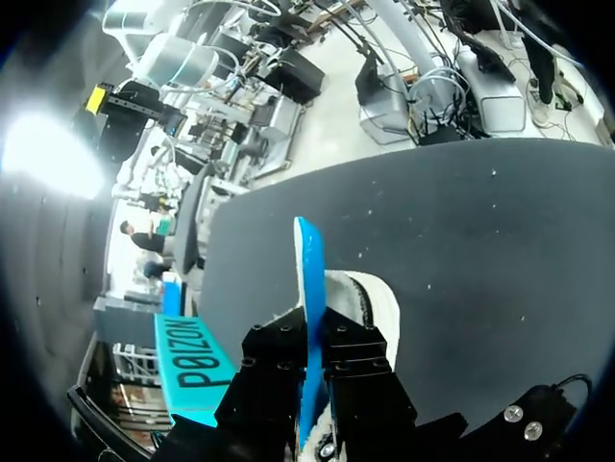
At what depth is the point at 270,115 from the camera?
1589 millimetres

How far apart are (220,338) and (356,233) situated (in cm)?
41.1

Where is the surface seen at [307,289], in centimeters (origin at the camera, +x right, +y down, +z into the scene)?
(-0.3, 2.7, 10.2)

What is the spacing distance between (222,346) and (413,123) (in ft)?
3.46

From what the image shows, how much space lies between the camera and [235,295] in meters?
0.37

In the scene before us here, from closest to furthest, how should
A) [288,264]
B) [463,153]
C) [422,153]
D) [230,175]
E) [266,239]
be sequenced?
[463,153] → [422,153] → [288,264] → [266,239] → [230,175]

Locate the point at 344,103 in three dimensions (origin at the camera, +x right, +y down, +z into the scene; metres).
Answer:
(0.257, -1.097, 1.395)

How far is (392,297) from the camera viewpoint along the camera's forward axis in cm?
15.5

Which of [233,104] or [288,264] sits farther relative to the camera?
[233,104]

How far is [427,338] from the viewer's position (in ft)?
0.42

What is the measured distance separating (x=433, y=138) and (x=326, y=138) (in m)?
0.92

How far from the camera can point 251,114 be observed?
164.8cm

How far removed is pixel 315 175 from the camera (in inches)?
10.65

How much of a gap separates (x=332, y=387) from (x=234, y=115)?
2170 millimetres

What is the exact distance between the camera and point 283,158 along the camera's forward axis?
5.521 feet

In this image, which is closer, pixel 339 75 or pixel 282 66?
pixel 282 66

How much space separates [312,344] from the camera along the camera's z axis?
0.316 feet

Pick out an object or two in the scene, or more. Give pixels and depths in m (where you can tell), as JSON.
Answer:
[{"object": "shoe", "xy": [377, 300]}, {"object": "thin blue insole", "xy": [308, 270], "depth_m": 0.104}]
